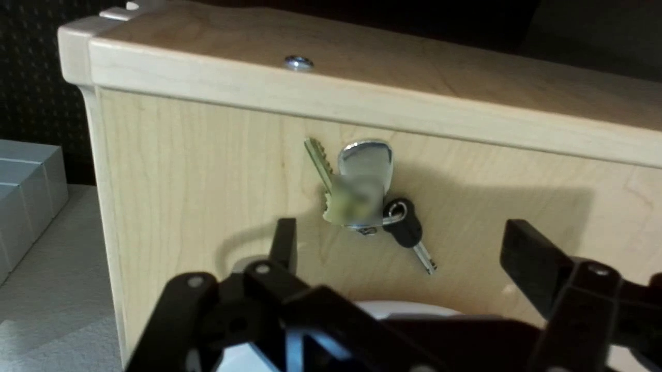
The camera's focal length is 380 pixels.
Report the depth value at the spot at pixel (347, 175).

~0.184 metres.

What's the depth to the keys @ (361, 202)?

~0.194 metres.

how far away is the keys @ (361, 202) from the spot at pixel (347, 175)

~0.018 metres.

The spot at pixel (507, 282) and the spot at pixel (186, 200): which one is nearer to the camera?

The spot at pixel (186, 200).

